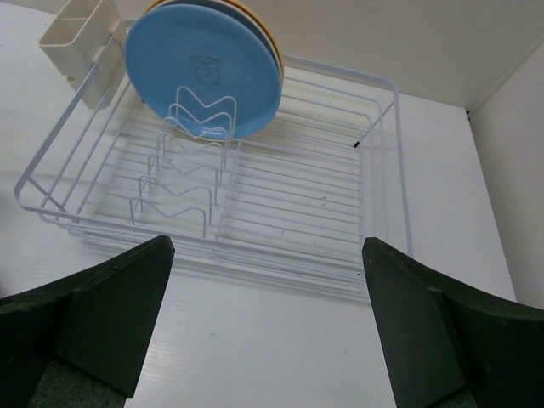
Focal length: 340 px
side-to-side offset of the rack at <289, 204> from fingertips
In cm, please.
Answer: 1.9 cm right
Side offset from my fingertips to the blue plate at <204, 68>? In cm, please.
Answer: 9.2 cm left
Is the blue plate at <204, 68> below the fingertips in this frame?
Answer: nope
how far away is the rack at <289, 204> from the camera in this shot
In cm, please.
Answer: 48.7 cm
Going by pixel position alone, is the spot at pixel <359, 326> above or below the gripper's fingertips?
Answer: below
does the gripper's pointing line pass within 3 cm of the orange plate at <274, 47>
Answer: nope
